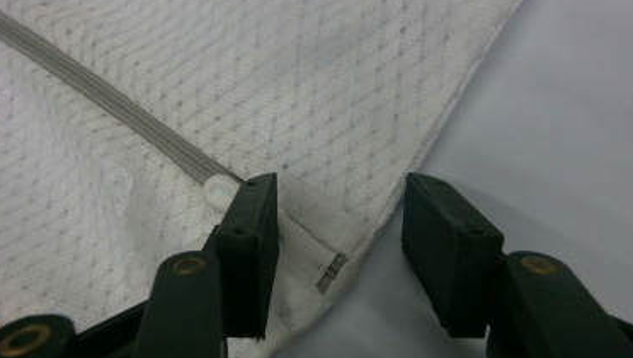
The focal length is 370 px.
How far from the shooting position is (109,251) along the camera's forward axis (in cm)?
13.8

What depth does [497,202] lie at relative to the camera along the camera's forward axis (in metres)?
0.123

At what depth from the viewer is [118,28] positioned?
0.497 feet

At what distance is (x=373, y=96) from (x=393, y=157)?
23 millimetres

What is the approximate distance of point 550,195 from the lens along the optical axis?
121 mm

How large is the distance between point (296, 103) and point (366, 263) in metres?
0.062

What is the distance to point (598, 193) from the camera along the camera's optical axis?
0.119 meters

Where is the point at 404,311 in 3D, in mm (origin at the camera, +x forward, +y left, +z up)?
(125, -30, -45)

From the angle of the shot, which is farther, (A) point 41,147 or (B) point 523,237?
(A) point 41,147

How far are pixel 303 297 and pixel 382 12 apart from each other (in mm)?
102

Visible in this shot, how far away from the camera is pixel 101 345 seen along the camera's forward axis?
61 mm

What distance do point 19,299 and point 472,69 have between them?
0.604 feet

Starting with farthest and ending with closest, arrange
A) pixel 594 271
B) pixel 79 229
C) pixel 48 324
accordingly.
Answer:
1. pixel 79 229
2. pixel 594 271
3. pixel 48 324

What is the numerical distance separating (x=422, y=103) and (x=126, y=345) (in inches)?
4.35

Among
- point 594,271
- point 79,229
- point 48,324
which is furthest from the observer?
point 79,229

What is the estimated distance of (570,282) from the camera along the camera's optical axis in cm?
6.7

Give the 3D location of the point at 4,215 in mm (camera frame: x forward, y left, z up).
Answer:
(147, 127, -15)

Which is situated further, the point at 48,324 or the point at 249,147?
the point at 249,147

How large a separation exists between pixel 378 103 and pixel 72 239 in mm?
128

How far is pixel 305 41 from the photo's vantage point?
0.444ft

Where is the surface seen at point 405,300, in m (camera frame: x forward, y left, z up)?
(0.125, -0.030, -0.041)

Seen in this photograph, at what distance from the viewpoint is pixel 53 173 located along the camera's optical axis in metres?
0.149

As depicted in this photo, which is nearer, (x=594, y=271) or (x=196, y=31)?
(x=594, y=271)
